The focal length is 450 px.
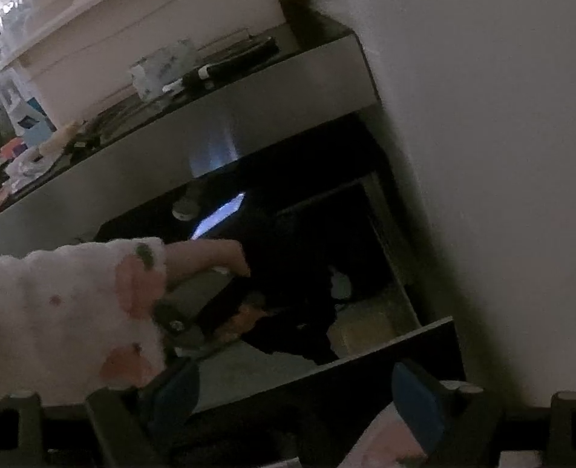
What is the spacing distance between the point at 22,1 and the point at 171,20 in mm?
250

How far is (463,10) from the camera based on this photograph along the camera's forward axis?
5.85 inches

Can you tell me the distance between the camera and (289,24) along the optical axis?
20.16 inches

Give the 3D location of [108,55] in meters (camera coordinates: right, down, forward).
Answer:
(-0.241, -0.241, 0.538)

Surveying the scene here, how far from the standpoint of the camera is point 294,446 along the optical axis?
326 millimetres

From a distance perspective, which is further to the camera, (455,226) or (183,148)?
(183,148)

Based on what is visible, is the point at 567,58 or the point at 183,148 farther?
the point at 183,148

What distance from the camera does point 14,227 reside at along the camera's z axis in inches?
16.61

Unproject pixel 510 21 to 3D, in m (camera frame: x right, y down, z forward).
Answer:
(0.070, -0.068, 0.119)

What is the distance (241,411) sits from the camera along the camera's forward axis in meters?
0.319

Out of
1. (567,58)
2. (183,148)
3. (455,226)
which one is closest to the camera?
(567,58)

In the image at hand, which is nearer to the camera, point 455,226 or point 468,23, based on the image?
point 468,23

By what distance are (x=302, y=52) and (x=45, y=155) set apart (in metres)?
0.337

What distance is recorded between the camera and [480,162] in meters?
0.209

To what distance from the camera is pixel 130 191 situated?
1.373ft

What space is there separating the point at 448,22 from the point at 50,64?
55.0 cm

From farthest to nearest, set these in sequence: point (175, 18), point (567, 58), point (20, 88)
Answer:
point (20, 88)
point (175, 18)
point (567, 58)

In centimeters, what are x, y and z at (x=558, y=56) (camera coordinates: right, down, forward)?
(7.5, -5.1, 10.3)

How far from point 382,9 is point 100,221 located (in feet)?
1.080

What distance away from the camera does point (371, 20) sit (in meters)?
0.300

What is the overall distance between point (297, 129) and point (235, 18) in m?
0.237

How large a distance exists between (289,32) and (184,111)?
171 mm

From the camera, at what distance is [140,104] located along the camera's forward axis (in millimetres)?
465
